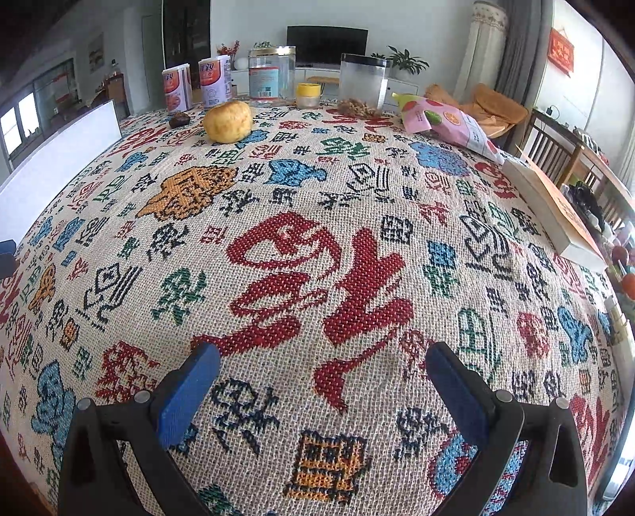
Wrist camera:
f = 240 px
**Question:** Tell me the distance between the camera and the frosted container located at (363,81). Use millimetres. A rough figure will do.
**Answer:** Close to 307 millimetres.

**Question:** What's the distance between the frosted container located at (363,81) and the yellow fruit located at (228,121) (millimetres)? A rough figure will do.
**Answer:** approx 236 millimetres

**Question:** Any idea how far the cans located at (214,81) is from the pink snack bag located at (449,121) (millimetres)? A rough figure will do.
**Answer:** ~426 millimetres

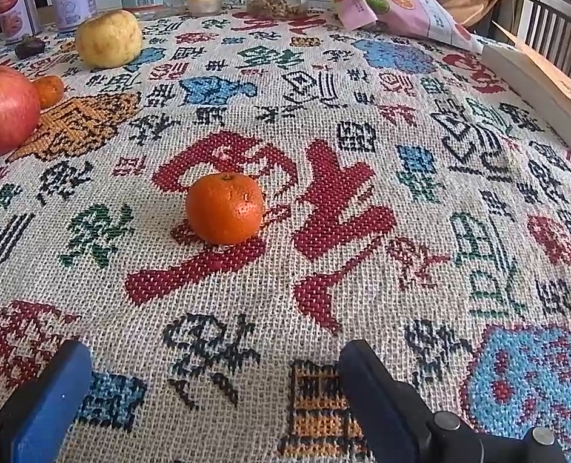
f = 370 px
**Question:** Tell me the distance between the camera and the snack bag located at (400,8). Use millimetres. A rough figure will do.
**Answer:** Close to 375 millimetres.

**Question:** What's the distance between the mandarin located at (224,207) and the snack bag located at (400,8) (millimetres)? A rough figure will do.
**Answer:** approx 386 millimetres

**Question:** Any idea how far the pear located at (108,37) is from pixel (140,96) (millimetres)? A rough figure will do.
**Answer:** ~87 millimetres

